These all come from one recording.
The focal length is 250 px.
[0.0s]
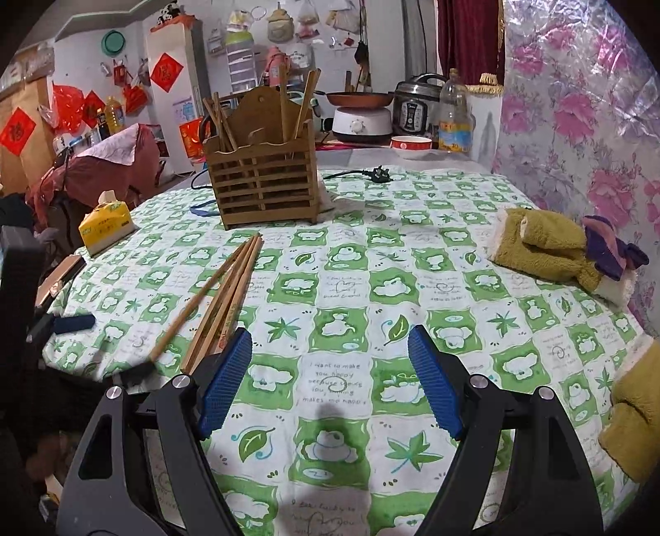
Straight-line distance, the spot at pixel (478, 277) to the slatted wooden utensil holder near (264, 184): 28.2 centimeters.
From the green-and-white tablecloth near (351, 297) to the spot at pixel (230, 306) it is 10.8 centimeters.
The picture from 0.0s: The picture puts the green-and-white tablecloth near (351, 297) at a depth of 21.7 centimeters.
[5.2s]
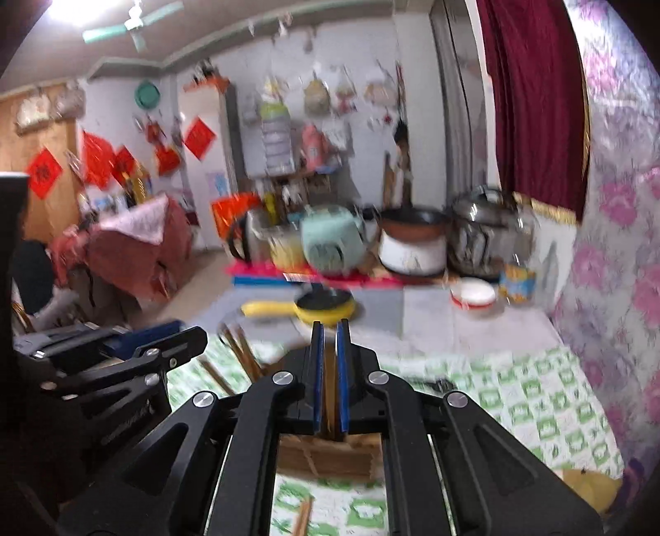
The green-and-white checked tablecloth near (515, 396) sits 30.2 centimeters from the camera.
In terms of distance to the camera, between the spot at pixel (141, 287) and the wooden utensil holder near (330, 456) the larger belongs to the spot at pixel (141, 287).
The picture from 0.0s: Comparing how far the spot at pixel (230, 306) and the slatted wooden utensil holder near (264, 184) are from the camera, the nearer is the spot at pixel (230, 306).
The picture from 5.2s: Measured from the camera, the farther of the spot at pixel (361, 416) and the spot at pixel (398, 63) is the spot at pixel (398, 63).
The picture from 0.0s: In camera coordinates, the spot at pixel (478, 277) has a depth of 22.2 centimeters.
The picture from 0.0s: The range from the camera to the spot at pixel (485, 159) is 71.4 centimeters.
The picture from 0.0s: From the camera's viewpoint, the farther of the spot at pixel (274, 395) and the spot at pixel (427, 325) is the spot at pixel (427, 325).
